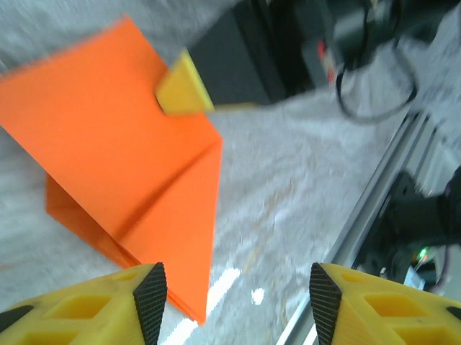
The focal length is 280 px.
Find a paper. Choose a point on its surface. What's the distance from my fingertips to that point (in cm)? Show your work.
Where the fingertips would meet: at (238, 279), depth ≈ 9.3 cm
Paper: at (123, 159), depth ≈ 16.8 cm
Forward = object depth − fingertip depth = 16.8 − 9.3 = 7.5 cm
Right of the fingertips ≈ -6.7 cm
Down from the fingertips ≈ -4.3 cm
Total distance = √(forward² + right² + down²) = √(7.5² + (-6.7)² + (-4.3)²) = 10.9 cm
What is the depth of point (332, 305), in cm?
7.4
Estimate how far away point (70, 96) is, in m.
0.15
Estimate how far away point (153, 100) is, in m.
0.18
